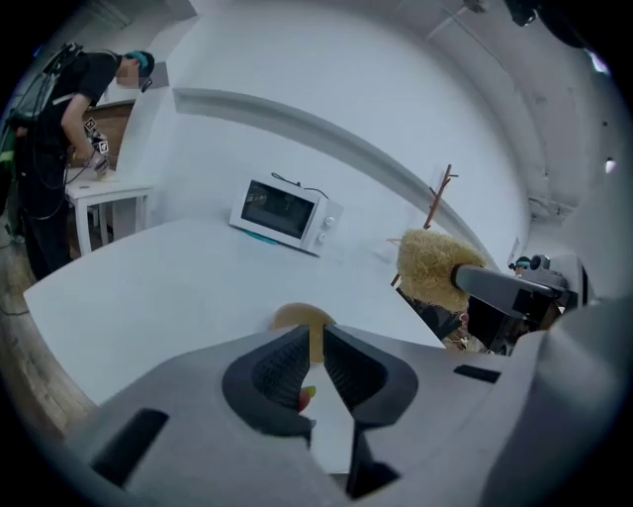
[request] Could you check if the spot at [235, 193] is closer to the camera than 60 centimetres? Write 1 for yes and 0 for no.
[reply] 0
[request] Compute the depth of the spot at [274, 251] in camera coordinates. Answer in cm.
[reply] Roughly 54.7 centimetres from the viewpoint.
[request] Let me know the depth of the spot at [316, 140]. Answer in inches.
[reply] Around 34.5 inches.
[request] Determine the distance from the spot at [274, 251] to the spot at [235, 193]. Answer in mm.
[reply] Straight line: 699 millimetres.
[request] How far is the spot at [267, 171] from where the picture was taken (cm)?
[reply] About 91.8 centimetres from the camera.
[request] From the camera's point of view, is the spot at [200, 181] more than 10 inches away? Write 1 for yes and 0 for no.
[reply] 1
